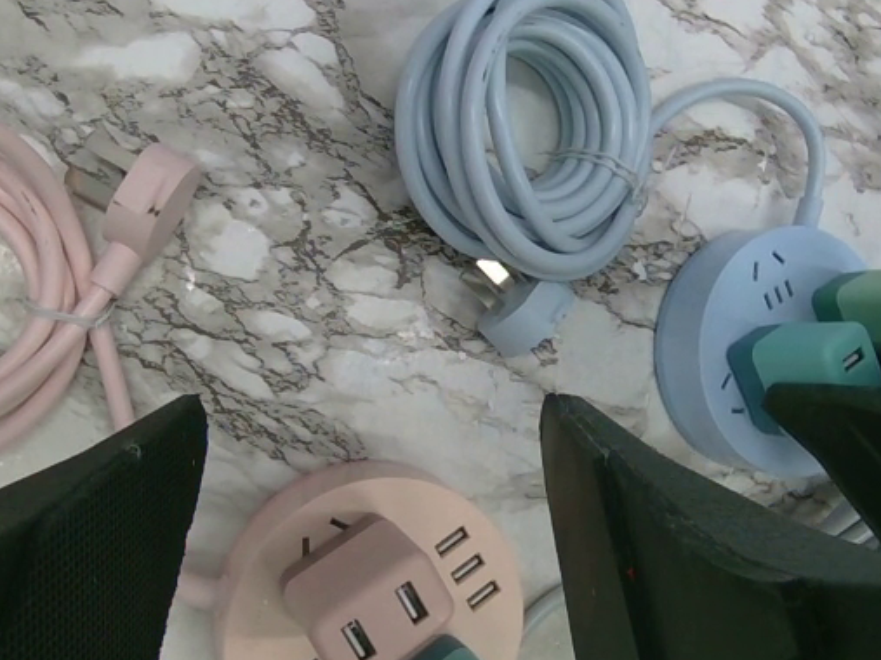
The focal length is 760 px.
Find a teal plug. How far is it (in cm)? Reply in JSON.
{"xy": [800, 351], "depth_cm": 28.1}
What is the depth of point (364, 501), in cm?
25.6
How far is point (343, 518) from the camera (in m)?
0.253
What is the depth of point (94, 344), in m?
0.246
